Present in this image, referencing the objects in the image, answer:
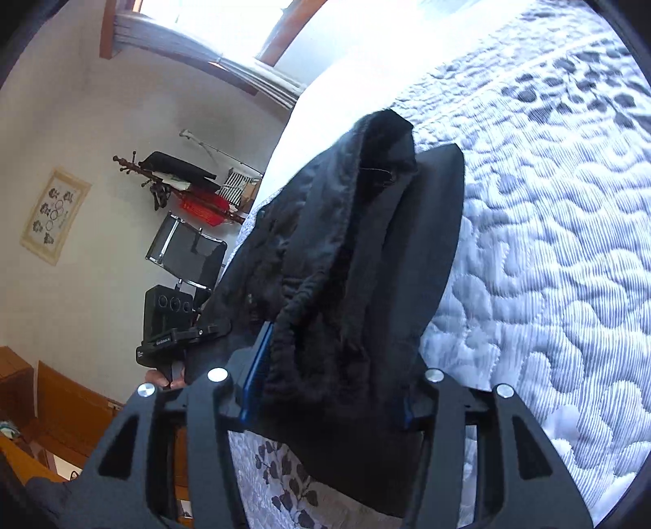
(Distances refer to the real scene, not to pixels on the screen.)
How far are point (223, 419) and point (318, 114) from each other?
0.97 metres

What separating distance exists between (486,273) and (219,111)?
2.72m

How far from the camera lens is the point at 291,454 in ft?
0.68

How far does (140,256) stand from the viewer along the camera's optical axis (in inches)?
76.31

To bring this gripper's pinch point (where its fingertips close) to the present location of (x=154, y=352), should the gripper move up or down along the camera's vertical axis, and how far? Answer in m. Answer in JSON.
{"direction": "down", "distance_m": 0.074}

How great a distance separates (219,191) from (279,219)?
2.56 metres

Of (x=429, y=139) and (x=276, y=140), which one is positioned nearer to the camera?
(x=429, y=139)

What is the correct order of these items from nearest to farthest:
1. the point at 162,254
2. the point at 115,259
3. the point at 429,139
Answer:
the point at 429,139
the point at 162,254
the point at 115,259

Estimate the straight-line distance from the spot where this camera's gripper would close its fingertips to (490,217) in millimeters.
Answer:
135

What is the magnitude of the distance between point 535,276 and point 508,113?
166mm

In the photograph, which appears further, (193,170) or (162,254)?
(193,170)

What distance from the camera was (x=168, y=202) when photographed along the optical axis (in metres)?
2.05

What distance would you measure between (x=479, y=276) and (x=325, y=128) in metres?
0.68

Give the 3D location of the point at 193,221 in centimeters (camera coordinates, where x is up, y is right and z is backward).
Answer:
(45.1, -133.3, -220.8)

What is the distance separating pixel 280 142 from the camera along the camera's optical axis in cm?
111.5

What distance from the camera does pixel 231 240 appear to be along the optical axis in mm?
2443

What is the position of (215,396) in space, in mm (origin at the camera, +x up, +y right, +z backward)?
(-40, -35, -65)

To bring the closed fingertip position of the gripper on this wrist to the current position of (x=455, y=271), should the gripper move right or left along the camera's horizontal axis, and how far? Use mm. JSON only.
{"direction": "right", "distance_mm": 87}

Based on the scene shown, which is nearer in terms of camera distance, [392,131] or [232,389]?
[232,389]

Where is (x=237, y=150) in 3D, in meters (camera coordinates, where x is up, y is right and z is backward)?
(1.312, -1.020, -2.464)

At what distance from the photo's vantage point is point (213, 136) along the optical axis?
7.449 feet

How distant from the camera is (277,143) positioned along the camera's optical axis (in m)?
2.37

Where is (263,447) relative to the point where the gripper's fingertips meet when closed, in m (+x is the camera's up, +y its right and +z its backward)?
(-0.199, -0.084, -0.126)

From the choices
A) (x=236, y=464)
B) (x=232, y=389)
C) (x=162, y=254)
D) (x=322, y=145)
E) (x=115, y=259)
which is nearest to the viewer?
(x=232, y=389)

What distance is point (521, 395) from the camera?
8.3cm

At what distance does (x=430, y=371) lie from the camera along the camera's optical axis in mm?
77

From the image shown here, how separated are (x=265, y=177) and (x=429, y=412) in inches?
44.42
